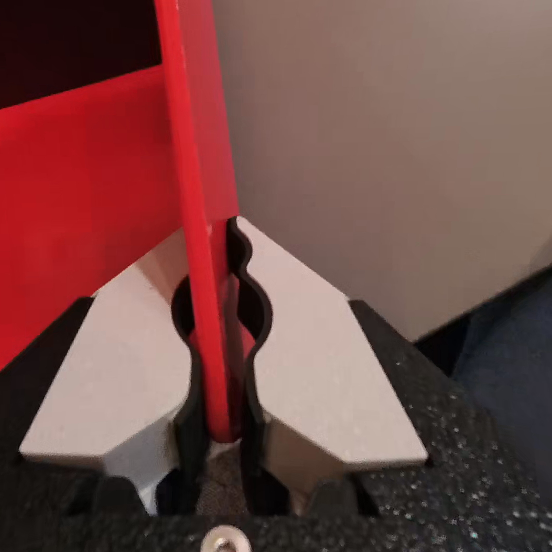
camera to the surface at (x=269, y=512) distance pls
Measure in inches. around 7.1 in
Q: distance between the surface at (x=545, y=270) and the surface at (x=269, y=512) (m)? around 0.152 m
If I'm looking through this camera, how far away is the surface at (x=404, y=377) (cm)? around 8.2 cm
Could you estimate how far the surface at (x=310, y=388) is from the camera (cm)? around 7.7 cm
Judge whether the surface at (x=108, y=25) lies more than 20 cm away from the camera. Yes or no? no
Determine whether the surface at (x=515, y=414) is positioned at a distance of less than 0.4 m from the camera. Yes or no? yes
